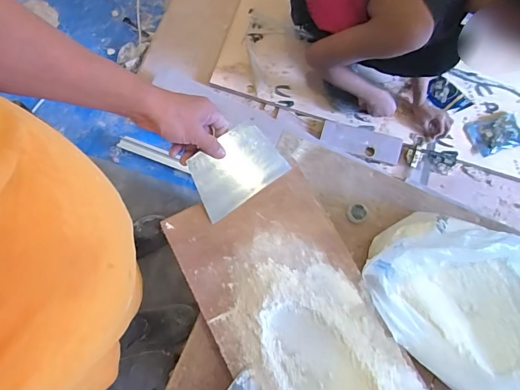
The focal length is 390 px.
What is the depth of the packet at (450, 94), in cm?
143.0
